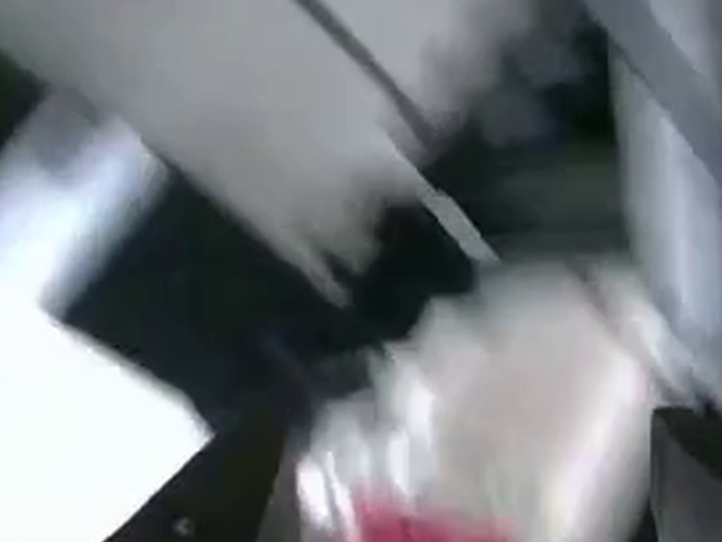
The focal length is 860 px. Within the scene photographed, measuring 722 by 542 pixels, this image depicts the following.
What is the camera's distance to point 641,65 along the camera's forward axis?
0.656 feet

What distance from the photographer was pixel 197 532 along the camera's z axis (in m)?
0.075

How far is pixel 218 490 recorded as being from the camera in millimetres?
82

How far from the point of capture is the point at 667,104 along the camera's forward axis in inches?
8.05

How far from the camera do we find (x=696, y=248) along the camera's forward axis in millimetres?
223

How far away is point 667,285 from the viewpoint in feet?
0.750

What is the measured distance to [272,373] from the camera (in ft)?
1.379
